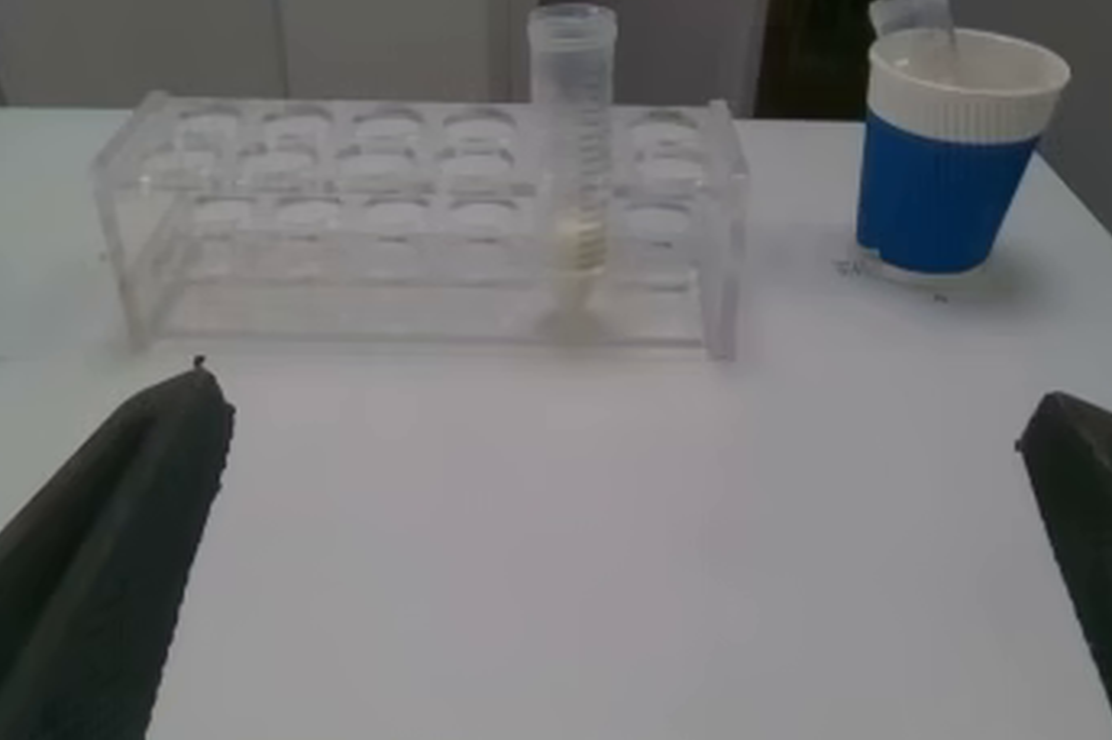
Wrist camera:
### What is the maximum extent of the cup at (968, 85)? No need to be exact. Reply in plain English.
The longest measurement of the cup at (968, 85) is around 0.10 m.

